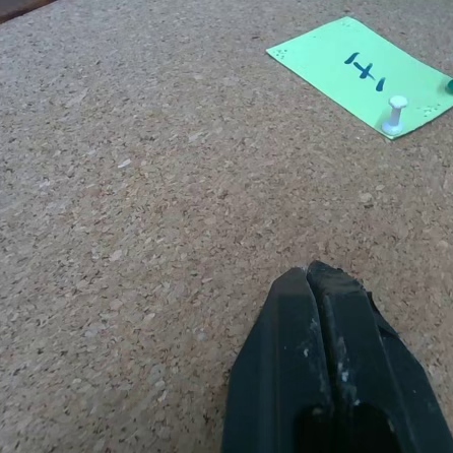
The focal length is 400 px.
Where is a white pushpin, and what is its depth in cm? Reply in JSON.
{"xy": [392, 127], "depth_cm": 14.4}
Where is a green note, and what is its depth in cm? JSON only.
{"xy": [342, 58], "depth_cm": 17.1}
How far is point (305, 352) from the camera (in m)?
0.064
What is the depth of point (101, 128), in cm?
13.6
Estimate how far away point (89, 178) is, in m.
0.123
